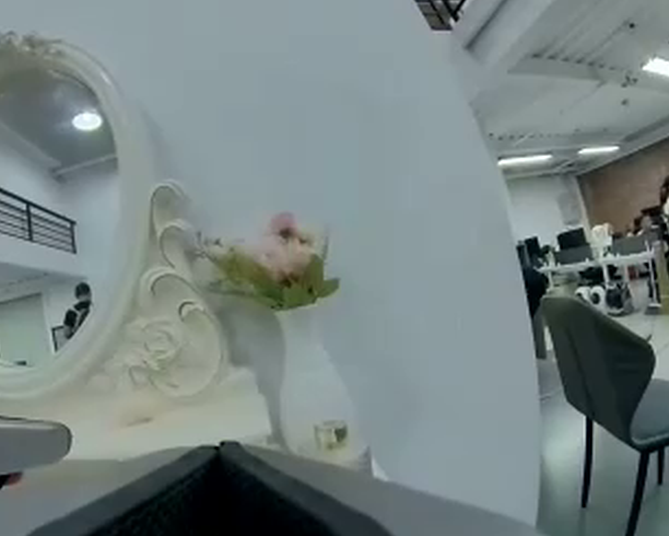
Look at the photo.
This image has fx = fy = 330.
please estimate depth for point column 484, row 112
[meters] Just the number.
3.369

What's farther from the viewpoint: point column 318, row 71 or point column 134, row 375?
point column 318, row 71

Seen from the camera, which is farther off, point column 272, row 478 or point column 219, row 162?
point column 219, row 162

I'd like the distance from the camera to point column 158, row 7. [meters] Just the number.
0.481

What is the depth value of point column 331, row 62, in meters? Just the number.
0.569

